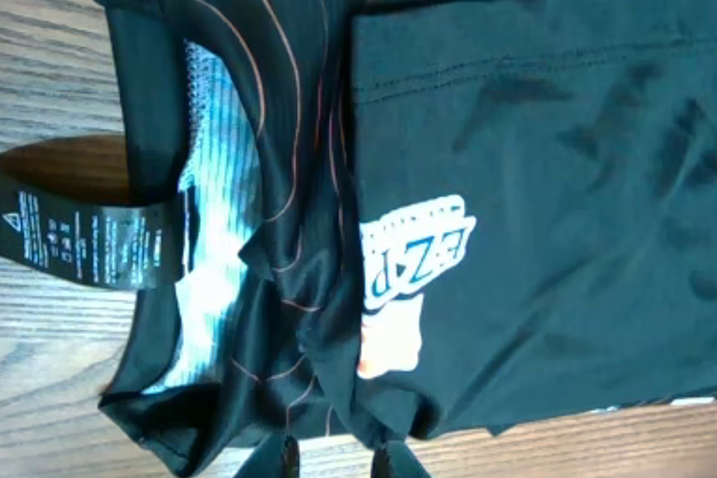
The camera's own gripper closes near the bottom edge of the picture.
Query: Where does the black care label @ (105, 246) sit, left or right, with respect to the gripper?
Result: left
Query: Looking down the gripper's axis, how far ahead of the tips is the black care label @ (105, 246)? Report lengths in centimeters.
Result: about 7.1 centimeters
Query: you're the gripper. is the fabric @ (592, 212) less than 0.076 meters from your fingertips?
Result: no
